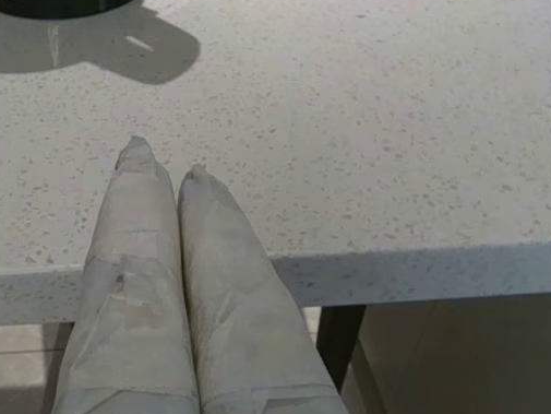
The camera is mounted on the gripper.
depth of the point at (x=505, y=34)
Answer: 484 mm
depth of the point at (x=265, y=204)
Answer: 342 mm
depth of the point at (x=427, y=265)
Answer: 342 mm
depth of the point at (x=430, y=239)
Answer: 340 mm
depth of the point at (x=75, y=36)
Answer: 434 mm
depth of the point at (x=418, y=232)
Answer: 342 mm
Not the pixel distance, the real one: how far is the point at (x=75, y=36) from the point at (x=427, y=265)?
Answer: 255 mm
